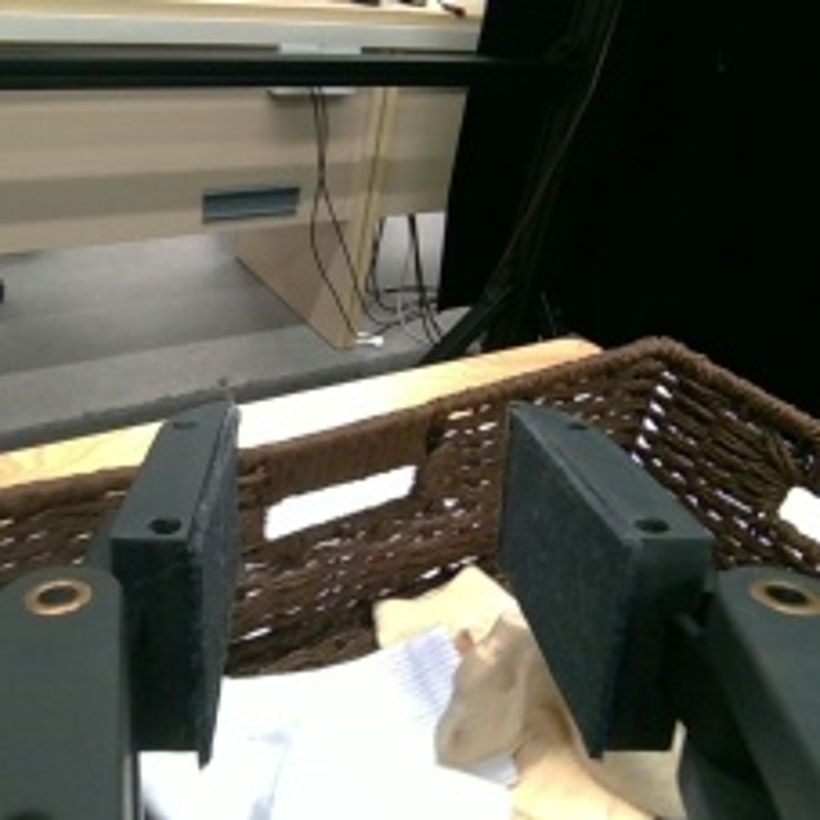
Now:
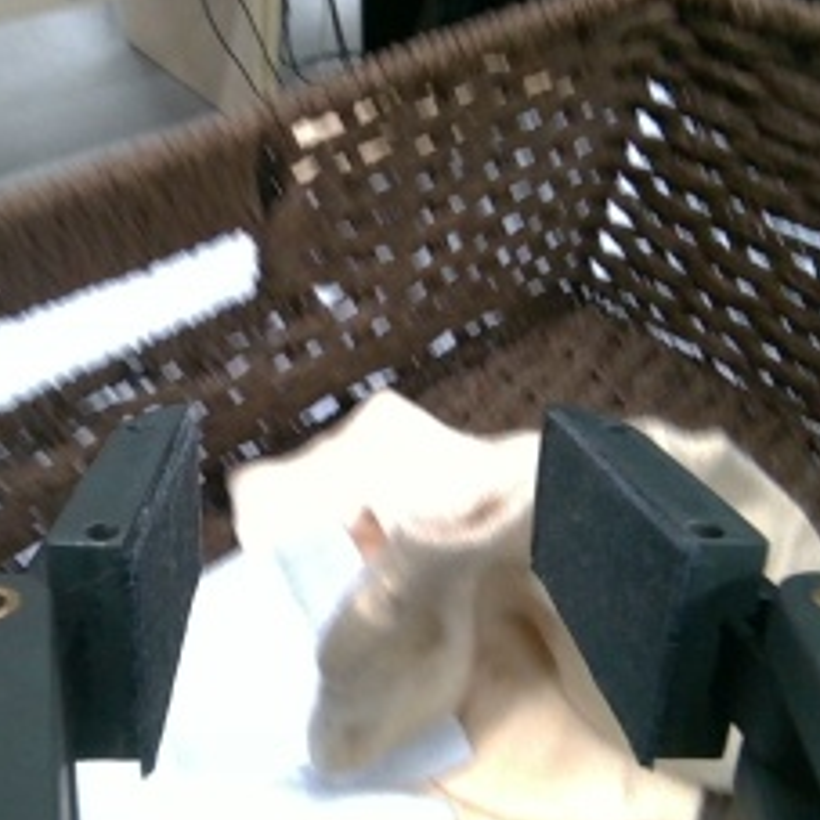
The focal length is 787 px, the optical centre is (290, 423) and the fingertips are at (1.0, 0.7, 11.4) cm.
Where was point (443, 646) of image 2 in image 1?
[514, 690]
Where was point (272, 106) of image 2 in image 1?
[441, 403]
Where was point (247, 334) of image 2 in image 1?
[403, 521]
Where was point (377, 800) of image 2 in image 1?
[468, 778]
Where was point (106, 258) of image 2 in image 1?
[348, 470]
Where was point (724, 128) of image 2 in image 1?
[693, 434]
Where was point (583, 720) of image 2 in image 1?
[585, 768]
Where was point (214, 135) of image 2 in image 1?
[412, 414]
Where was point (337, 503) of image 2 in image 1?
[444, 627]
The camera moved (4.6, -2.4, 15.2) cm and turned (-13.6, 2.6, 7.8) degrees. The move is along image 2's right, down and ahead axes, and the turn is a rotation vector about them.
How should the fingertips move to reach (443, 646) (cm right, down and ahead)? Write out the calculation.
Same point in image 1: (514, 690)
Lens distortion: small
Corrected for the turn = (514, 690) rotated by (13.6, -2.6, -7.8) degrees = (487, 464)
Parallax in y = 464 - 646 = -182 px
Pixels from centre = 464 - 423 = 41 px
Depth = (focal length × move down - pixels from centre × move ahead) / parallax = (787 × (-2.4) - 41 × 15.2) / (-182) = (-1888.8 - 623.2) / (-182) = -2512 / (-182) = 13.8 cm
Right of the camera = (x - centre x) × depth / focal length = (443 - 290) × 13.8 / 787 = 2.7 cm
Down from the camera = (y - centre y) × depth / focal length = (646 - 423) × 13.8 / 787 = 3.9 cm
Offset = (right, down, depth) - fingertips = (2.7, 3.9, 13.8) - (1.0, 0.7, 11.4) = (1.7, 3.2, 2.4) cm
Between the fingers? no
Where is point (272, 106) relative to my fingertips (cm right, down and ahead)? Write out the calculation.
Same point in image 1: (441, 403)
Lens distortion: small
Corrected for the turn = (441, 403) rotated by (13.6, -2.6, -7.8) degrees = (392, 194)
Parallax in x = 392 - 272 = 120 px
Pixels from centre = 392 - 290 = 102 px
Depth = (focal length × move right - pixels from centre × move ahead) / parallax = (787 × 4.6 - 102 × 15.2) / 120 = (3620.2 - 1550.4) / 120 = 2069.8 / 120 = 17.2 cm
Right of the camera = (x - centre x) × depth / focal length = (272 - 290) × 17.2 / 787 = -0.4 cm
Down from the camera = (y - centre y) × depth / focal length = (106 - 423) × 17.2 / 787 = -6.9 cm
Offset = (right, down, depth) - fingertips = (-0.4, -6.9, 17.2) - (1.0, 0.7, 11.4) = (-1.4, -7.6, 5.8) cm
Between the fingers? no
